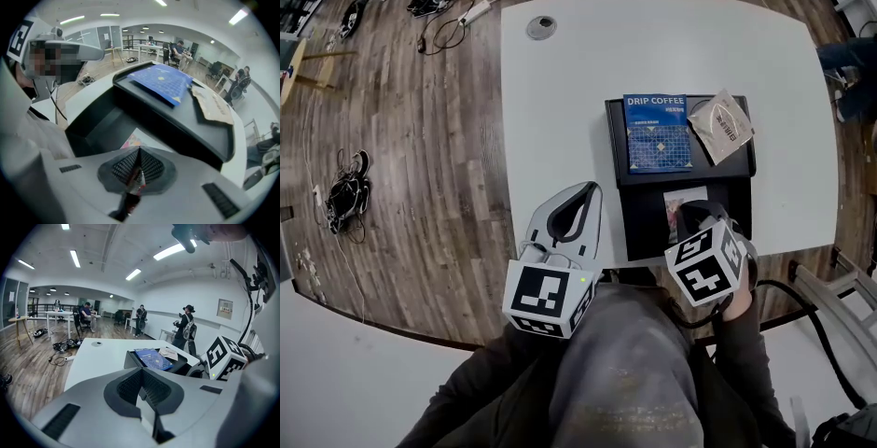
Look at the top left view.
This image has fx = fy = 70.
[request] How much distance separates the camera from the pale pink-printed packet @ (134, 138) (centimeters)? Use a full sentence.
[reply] The distance between the lens and the pale pink-printed packet @ (134, 138) is 11.6 centimeters.
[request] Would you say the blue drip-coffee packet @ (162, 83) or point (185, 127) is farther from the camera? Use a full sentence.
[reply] Of the blue drip-coffee packet @ (162, 83) and point (185, 127), the one sitting further away is the blue drip-coffee packet @ (162, 83).
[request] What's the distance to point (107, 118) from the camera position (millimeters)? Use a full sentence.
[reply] The estimated depth of point (107, 118) from the camera is 140 millimeters.
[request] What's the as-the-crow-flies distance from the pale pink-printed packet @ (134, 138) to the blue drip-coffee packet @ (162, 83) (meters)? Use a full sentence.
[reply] The segment joining the pale pink-printed packet @ (134, 138) and the blue drip-coffee packet @ (162, 83) has a length of 0.107 meters.
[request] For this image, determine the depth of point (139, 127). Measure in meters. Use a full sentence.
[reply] The camera sees point (139, 127) at a depth of 0.126 meters.
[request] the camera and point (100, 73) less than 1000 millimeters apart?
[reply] no
